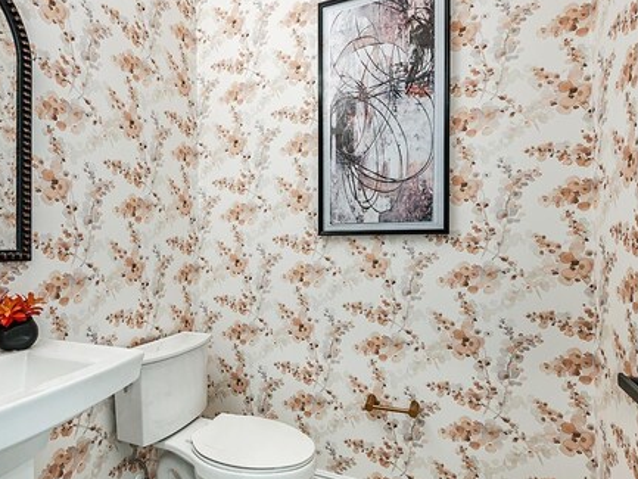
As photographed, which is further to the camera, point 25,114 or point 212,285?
point 212,285

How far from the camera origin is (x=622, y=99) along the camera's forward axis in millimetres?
1214

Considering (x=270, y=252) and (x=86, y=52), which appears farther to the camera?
(x=270, y=252)

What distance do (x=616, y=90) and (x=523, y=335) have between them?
81cm

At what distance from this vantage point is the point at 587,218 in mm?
1468

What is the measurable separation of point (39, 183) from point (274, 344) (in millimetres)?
1149

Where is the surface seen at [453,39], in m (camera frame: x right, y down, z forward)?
(0.49, -0.75, 1.60)

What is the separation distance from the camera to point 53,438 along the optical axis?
1211mm

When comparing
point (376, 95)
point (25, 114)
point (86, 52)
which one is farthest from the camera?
point (376, 95)

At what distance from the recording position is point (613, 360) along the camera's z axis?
1279mm

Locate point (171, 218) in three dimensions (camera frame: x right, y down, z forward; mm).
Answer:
(-678, -94, 1794)

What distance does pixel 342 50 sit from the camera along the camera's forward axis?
68.1 inches

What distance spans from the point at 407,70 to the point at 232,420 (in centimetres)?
155

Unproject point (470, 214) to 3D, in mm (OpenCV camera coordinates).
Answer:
(550, -92, 1581)

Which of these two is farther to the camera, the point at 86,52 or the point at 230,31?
the point at 230,31

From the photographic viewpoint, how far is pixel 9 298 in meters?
1.09

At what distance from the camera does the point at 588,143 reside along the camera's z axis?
1467mm

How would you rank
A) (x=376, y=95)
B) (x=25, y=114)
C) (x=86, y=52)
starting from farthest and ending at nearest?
1. (x=376, y=95)
2. (x=86, y=52)
3. (x=25, y=114)

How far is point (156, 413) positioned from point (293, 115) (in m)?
1.34

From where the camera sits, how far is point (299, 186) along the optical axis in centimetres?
181

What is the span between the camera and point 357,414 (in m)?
1.73

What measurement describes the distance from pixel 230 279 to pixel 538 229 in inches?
50.1

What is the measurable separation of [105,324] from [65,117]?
752mm
